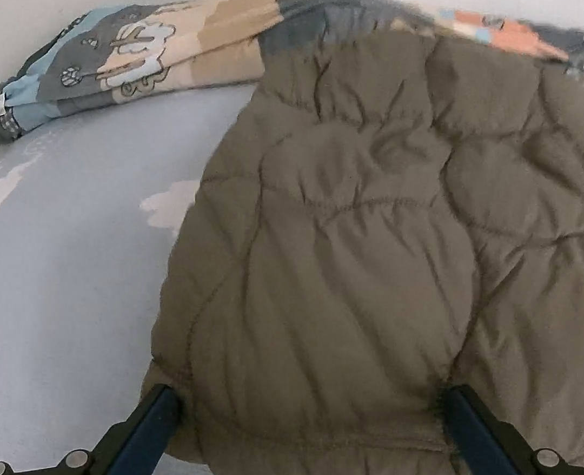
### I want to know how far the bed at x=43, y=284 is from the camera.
Roughly 235 mm.

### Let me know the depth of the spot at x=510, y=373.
Roughly 92 mm.

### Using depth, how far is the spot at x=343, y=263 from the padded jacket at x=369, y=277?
Roughly 11 mm.

